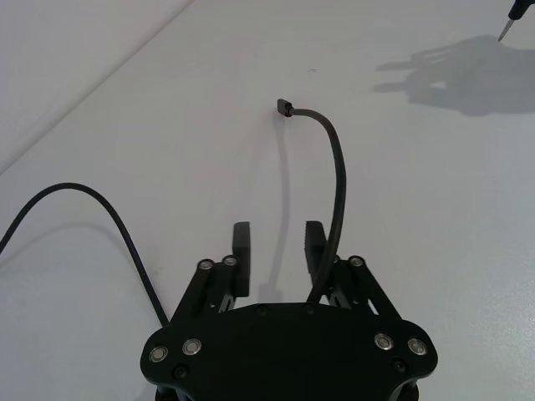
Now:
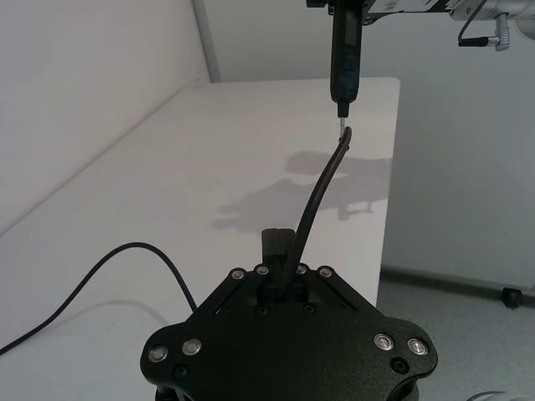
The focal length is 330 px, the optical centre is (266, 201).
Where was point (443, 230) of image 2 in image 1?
out of view
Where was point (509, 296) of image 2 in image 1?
out of view
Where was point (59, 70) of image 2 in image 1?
out of view
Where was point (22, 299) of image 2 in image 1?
[64, 213]
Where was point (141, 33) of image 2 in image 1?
out of view
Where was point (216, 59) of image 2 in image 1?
out of view
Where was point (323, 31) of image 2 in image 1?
out of view
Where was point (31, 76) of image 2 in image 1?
out of view
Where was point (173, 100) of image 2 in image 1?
out of view
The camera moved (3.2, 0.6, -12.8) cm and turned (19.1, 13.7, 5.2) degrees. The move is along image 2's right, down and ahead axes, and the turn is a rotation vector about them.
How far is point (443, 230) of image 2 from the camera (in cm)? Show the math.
Match in image 1: out of view, so can't triangulate
Depth by eye ≈ 98.0 cm
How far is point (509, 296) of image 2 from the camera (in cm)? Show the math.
Match in image 1: out of view, so can't triangulate
Depth by eye ≈ 102.3 cm
